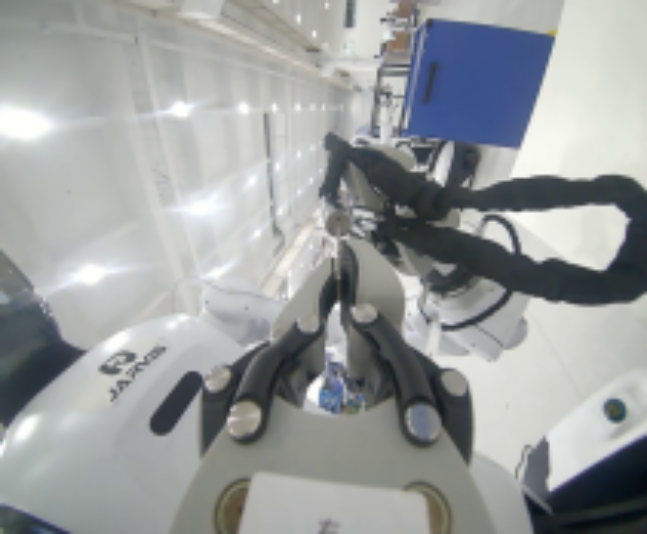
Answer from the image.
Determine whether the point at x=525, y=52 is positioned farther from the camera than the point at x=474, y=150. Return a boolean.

False

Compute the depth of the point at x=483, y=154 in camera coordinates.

Approximately 1.82 m

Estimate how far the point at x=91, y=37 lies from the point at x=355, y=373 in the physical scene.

Approximately 4.04 m

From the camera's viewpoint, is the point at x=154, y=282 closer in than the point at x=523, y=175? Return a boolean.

False

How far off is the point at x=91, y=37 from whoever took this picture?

Approximately 2.24 m

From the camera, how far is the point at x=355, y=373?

Approximately 0.09 m

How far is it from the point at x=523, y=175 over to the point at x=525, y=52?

Approximately 0.75 m

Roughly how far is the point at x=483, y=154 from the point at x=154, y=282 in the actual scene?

Approximately 4.00 m

